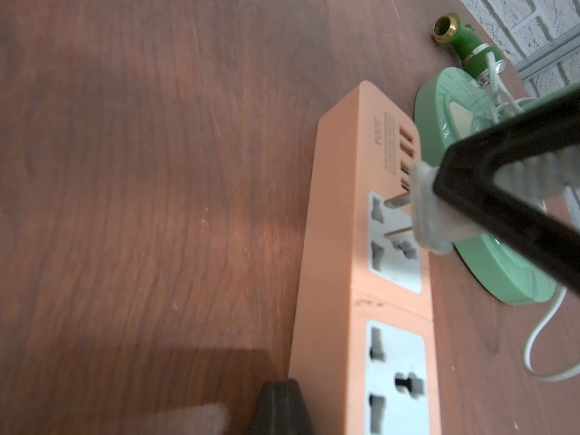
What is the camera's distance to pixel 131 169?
8.9 cm

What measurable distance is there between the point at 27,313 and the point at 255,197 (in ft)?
0.250

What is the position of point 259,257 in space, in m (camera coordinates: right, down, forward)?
(-0.012, 0.015, 0.107)

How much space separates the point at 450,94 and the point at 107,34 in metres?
0.234

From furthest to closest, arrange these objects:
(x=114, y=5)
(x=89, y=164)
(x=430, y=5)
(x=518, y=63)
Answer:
1. (x=518, y=63)
2. (x=430, y=5)
3. (x=114, y=5)
4. (x=89, y=164)

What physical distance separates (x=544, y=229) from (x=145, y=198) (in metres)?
0.109

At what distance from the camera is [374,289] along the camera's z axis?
3.73 inches

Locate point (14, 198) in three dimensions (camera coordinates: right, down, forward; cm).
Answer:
(-7.2, -0.5, 7.0)

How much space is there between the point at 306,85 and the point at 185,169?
9.0 centimetres

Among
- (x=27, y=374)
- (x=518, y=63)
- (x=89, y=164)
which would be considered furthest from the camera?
(x=518, y=63)

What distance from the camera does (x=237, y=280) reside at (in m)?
0.099

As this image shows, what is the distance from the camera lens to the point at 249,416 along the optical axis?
0.286 feet

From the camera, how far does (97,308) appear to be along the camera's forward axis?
73 millimetres

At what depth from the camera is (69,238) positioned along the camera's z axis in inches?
2.92

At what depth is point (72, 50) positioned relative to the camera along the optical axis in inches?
3.52

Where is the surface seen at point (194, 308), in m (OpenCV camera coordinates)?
(-0.031, 0.028, 0.087)

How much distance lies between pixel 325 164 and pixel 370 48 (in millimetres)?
135

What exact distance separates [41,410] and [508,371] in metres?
0.265

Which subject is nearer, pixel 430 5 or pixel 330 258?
pixel 330 258

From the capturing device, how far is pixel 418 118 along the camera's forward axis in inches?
8.71

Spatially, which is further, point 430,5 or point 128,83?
point 430,5

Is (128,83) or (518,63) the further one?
(518,63)

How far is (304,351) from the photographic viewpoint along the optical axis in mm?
95
